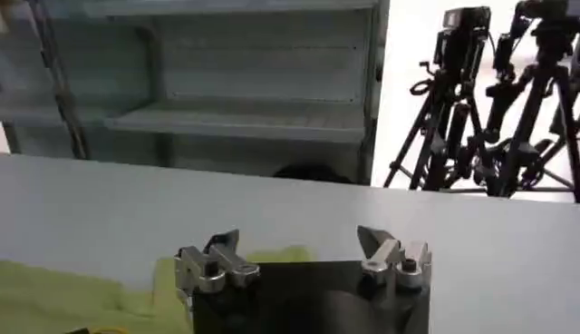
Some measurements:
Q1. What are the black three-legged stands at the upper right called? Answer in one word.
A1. Tripods

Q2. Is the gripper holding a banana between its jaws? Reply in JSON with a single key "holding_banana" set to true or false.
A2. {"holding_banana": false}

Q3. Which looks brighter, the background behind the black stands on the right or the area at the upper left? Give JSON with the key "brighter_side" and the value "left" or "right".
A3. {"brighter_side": "right"}

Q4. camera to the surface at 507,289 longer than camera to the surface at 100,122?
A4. Nope

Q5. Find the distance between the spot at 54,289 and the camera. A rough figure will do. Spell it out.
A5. Two hundred fifty-nine millimetres

